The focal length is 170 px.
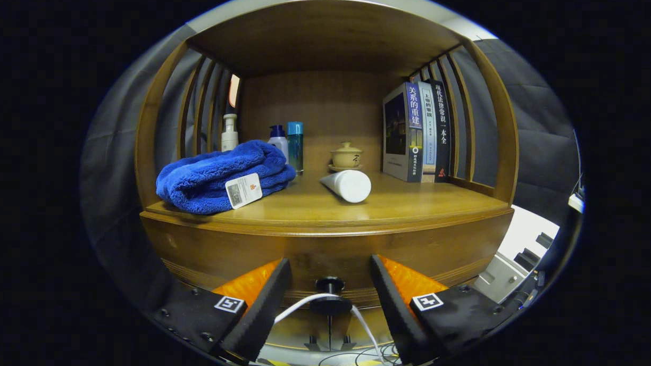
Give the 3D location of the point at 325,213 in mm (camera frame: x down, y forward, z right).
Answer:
(35, 170, 0)

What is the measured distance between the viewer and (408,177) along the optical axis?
1.074 feet

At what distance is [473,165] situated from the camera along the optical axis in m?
0.246

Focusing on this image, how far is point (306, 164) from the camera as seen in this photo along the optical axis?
522 millimetres

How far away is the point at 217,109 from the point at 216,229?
0.384 meters

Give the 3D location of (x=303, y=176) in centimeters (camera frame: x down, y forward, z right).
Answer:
(-1.8, 41.3, -5.3)

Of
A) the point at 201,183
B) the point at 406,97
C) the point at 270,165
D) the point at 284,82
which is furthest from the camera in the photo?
the point at 284,82

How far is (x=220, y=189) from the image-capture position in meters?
0.166

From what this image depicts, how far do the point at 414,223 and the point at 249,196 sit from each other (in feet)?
0.616

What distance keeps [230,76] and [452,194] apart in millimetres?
636

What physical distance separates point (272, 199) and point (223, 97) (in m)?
0.390

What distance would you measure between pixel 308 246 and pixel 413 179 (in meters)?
0.279

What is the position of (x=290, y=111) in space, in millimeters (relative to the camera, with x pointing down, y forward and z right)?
(-253, 488, -108)

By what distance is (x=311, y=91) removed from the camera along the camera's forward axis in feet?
1.557

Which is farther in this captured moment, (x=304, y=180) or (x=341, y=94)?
(x=341, y=94)

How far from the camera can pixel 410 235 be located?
142 mm

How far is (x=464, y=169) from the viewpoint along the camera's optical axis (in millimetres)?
272

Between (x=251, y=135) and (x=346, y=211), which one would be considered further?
(x=251, y=135)

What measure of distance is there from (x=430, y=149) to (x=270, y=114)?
18.08 inches

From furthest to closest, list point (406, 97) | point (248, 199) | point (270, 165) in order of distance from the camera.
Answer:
point (406, 97) > point (270, 165) > point (248, 199)

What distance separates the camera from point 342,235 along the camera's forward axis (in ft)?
0.463

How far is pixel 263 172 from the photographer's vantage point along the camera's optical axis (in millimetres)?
219
